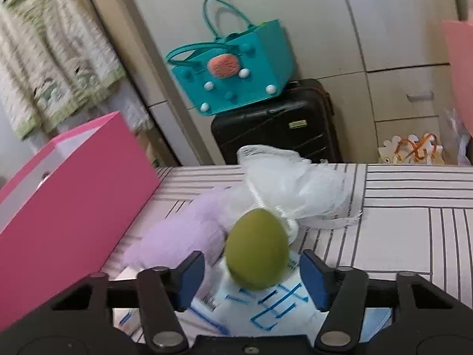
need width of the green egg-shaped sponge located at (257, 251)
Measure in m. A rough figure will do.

0.03 m

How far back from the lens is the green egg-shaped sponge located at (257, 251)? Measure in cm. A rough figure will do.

14 cm

